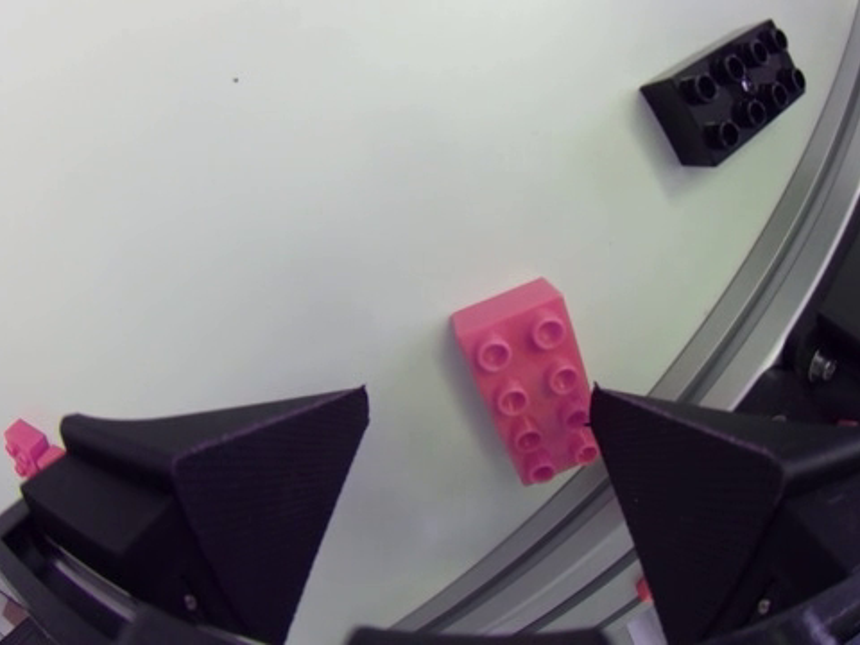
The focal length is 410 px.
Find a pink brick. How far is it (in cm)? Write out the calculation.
Position in the image: (516, 339)
Endpoints: (485, 402), (582, 364)
Size in pixels = √((582 - 485)² + (402 - 364)²) = 104 px
Real size ≈ 3.0 cm
Depth = focal length × real size / size in pixels = 410 × 3.0 / 104 = 11.8 cm
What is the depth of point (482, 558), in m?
0.17
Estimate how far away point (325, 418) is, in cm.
8.8
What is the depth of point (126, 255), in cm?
10.5
